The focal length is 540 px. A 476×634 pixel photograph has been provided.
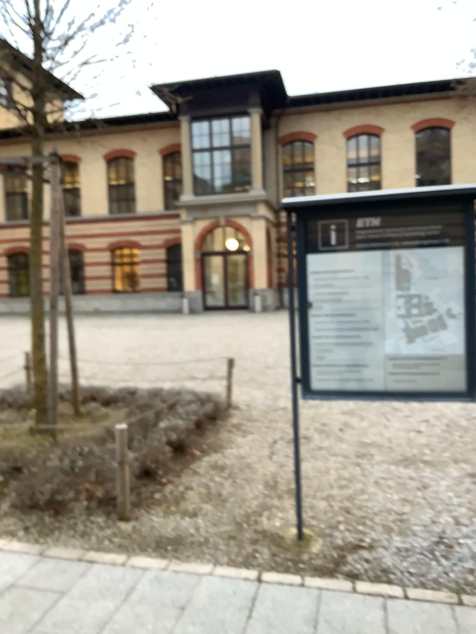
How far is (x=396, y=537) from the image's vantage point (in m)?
3.15

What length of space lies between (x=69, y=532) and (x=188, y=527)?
0.71m

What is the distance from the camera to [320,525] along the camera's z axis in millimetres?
3322

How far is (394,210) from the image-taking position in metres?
2.96

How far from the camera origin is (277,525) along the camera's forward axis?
333 centimetres

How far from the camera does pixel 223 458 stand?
14.7ft

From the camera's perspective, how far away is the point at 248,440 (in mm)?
4879

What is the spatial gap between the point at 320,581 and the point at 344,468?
163 centimetres

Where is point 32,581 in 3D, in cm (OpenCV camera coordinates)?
(-102, 135, 266)

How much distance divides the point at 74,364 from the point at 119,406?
0.65 meters

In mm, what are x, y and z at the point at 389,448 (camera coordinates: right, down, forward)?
(1342, 1219, 4723)

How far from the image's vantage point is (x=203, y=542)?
3.11 meters

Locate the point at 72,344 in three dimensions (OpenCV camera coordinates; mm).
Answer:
(-1373, 285, 4457)

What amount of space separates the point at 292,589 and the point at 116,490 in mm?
1523

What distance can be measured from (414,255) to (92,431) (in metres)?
2.98

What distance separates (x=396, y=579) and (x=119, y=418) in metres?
2.74

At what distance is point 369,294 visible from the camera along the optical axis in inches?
119

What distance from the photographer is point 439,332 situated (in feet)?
9.70
